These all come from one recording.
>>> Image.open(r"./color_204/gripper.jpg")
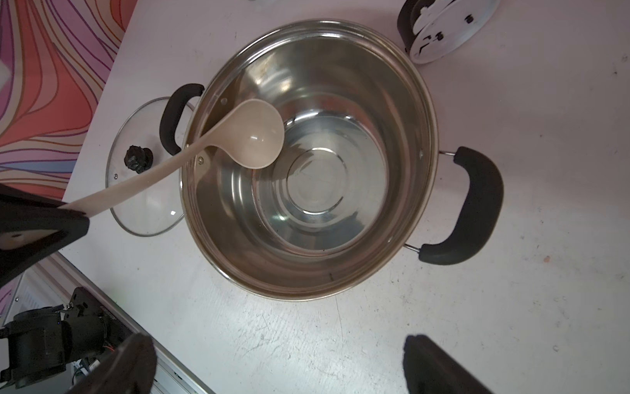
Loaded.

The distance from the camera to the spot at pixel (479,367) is 288 millimeters.
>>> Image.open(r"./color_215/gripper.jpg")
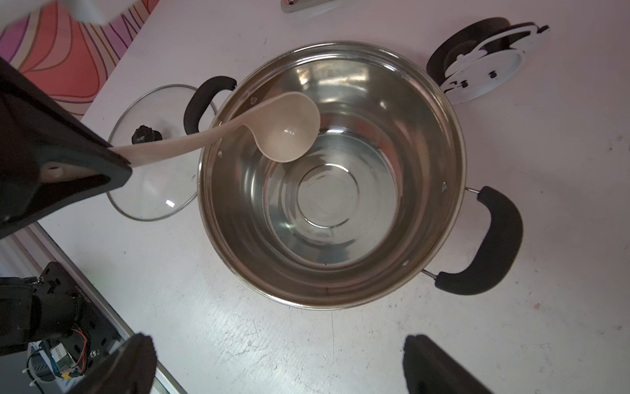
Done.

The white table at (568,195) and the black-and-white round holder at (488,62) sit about 167 millimeters from each other.
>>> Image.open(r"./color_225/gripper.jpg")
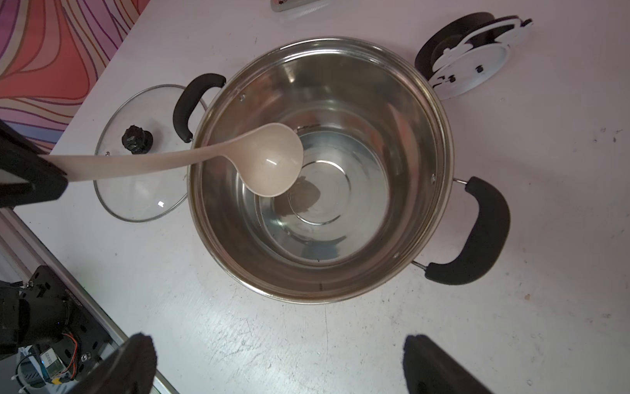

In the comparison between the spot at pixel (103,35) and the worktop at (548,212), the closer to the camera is the worktop at (548,212).
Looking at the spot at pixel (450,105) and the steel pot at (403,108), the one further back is the spot at pixel (450,105).
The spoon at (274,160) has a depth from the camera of 312 millimeters.
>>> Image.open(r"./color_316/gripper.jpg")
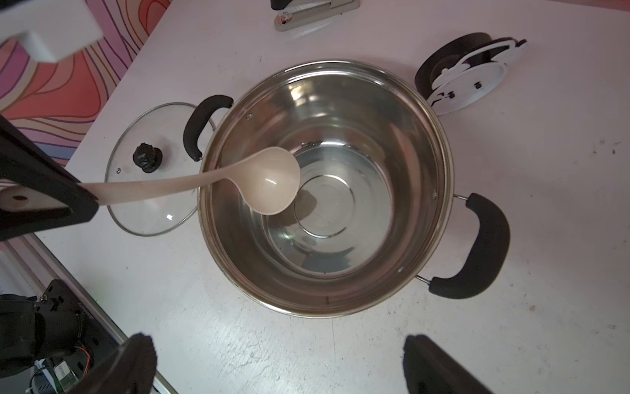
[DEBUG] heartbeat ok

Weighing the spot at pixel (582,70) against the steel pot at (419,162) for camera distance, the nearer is the steel pot at (419,162).
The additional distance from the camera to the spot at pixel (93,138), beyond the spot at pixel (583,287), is 197 millimeters.
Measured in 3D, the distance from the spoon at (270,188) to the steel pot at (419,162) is 177 millimeters.
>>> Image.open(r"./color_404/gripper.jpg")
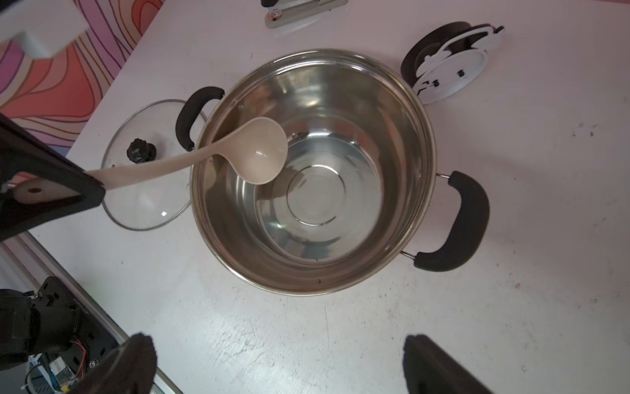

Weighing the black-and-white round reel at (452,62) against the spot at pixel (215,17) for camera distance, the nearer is the black-and-white round reel at (452,62).
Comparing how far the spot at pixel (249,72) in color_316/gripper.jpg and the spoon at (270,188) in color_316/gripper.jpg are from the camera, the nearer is the spoon at (270,188) in color_316/gripper.jpg.
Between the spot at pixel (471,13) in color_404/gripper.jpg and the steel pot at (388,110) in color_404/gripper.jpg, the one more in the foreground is the steel pot at (388,110) in color_404/gripper.jpg.
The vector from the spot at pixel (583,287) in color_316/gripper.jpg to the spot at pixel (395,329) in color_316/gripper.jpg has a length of 197 millimeters.
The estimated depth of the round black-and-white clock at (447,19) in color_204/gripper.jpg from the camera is 295 millimeters.
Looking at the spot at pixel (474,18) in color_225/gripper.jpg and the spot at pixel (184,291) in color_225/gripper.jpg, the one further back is the spot at pixel (184,291) in color_225/gripper.jpg.
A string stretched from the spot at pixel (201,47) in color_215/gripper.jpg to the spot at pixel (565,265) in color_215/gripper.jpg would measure 623 millimeters.
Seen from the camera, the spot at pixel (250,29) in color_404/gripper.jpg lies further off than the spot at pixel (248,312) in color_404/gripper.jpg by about 155 millimeters.
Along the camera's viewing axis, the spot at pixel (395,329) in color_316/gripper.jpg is 325 millimeters out.
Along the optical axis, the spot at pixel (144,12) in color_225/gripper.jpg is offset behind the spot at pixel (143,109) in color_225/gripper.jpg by 74 millimeters.
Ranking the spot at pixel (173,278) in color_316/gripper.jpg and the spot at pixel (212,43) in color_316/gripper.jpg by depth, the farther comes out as the spot at pixel (212,43) in color_316/gripper.jpg.
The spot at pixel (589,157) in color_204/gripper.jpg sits 297 millimeters from the camera.
